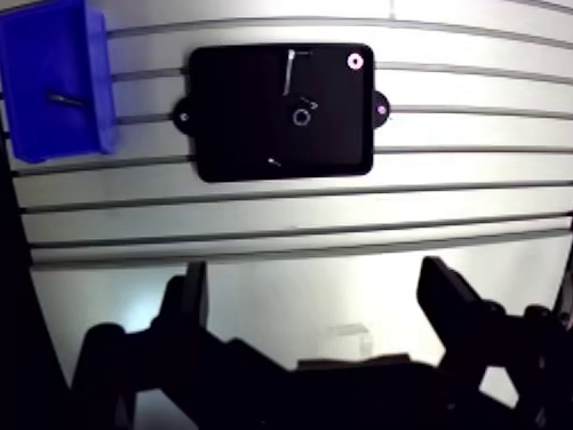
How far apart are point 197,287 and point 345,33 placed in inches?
15.73

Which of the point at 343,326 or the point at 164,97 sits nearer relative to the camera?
the point at 164,97

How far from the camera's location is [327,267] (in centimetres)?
55.2

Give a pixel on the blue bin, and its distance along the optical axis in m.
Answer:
[30,70], 0.409 m

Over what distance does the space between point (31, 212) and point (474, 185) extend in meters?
0.578

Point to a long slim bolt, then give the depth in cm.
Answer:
[288, 71], 45.7 cm

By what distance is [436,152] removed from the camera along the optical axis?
0.523 metres

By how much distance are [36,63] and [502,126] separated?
577 mm

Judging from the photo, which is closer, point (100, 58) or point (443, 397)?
point (443, 397)

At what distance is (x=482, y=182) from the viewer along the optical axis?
0.545 metres

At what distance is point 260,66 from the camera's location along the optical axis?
45.6cm

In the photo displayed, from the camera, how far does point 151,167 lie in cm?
48.6

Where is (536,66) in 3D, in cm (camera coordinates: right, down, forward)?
(33.9, -19.5, 49.3)

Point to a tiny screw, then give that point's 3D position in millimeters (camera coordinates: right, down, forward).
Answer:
(273,161), at (-14, -60, 493)

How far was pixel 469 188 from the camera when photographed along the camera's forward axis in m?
0.549

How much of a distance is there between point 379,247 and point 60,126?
0.419 meters

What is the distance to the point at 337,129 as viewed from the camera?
0.491 meters

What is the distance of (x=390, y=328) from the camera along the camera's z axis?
0.601 metres

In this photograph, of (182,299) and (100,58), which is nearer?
(182,299)

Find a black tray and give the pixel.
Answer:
[236,137]

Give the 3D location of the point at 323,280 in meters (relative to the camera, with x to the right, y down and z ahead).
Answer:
(0.047, 0.084, 0.560)
